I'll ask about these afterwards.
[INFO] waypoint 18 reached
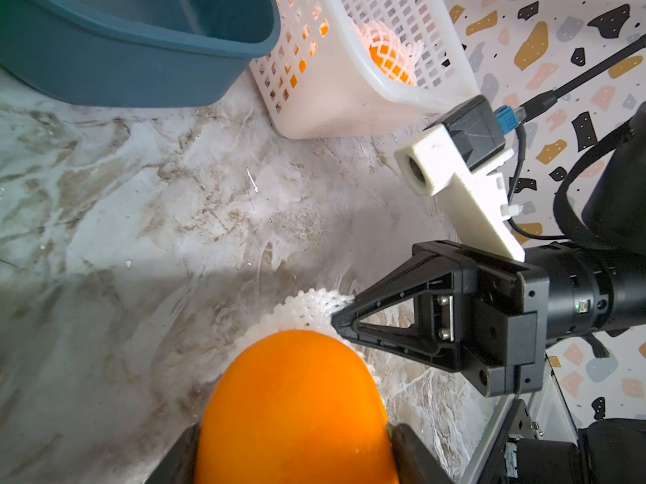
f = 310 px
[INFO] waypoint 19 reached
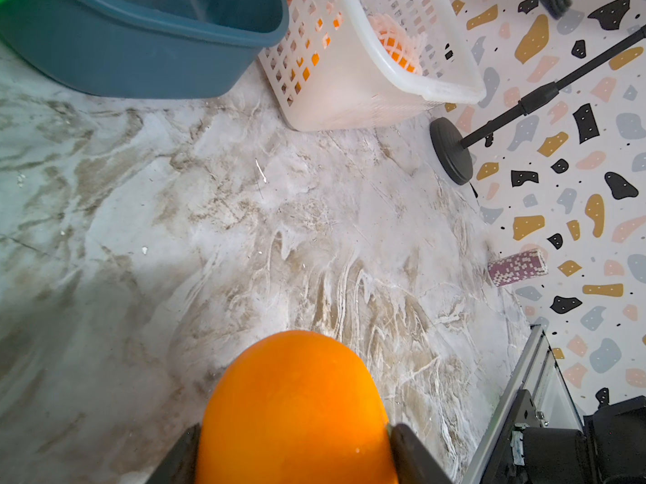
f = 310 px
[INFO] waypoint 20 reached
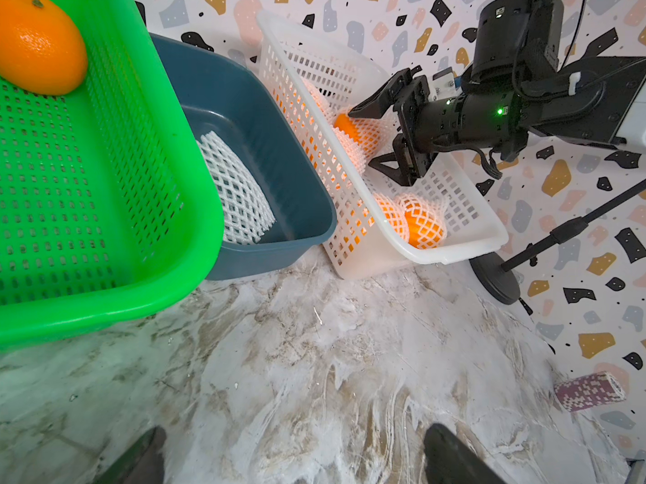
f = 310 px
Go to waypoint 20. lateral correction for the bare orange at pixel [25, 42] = Left.
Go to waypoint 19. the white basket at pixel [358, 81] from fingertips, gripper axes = Right: 1.7 in, then up: 4.0 in, then forward: 6.6 in.
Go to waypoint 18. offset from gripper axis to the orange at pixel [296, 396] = Right: 0.0 in, then up: 0.8 in.
